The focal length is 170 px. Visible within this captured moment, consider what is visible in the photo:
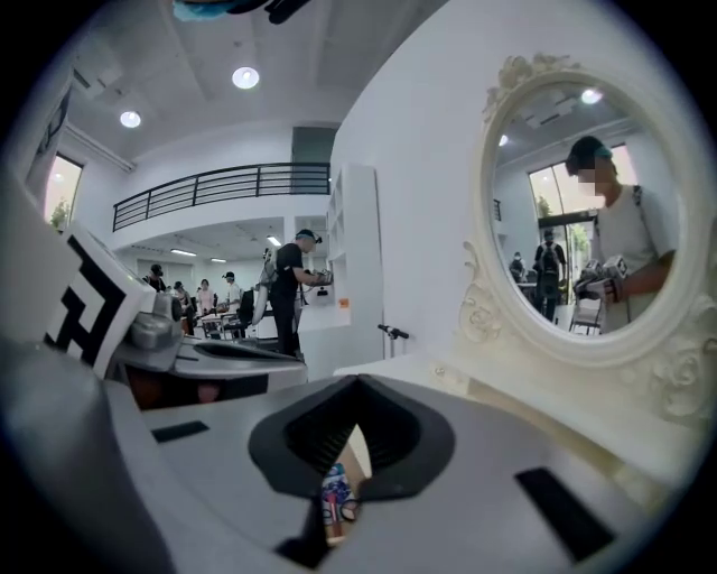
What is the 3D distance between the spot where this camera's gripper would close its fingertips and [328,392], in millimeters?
29

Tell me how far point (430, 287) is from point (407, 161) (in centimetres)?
64.9

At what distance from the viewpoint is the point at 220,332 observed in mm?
2761

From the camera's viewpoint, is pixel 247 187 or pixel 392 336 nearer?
pixel 392 336

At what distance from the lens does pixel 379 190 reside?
3.585 feet

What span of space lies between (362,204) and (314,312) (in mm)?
1059

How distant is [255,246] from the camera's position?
4.037 meters

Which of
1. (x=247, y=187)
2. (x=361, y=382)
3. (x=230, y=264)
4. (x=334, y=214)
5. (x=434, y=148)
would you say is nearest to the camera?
(x=361, y=382)

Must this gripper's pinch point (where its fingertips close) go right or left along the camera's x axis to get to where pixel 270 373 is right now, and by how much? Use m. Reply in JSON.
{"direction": "left", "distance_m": 0.058}

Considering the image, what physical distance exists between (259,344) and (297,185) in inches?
120.69

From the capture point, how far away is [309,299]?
2.487 metres

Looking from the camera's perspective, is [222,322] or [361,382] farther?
[222,322]

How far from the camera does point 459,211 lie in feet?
1.621

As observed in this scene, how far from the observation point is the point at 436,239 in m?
0.629

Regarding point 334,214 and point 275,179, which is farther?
point 275,179

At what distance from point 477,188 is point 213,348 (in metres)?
0.616

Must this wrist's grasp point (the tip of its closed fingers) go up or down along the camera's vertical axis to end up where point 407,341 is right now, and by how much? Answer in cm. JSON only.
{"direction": "down", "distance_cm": 23.7}

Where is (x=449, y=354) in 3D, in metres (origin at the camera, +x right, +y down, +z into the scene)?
(0.257, 0.190, 0.439)

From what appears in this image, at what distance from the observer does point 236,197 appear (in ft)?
8.889

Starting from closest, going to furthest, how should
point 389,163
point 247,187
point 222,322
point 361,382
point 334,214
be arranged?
point 361,382 → point 389,163 → point 334,214 → point 222,322 → point 247,187

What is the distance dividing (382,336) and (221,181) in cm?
430.0

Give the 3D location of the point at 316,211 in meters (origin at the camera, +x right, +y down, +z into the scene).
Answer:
(-0.876, -1.542, 3.114)

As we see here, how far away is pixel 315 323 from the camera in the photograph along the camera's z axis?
4.048 ft

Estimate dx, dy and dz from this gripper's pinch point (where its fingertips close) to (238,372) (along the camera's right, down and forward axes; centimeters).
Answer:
(-7.2, 0.1, -1.8)

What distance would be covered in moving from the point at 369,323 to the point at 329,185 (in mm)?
3203

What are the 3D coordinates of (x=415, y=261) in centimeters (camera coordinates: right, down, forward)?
(26.2, -13.3, 79.0)

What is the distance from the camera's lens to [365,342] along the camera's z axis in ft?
3.917
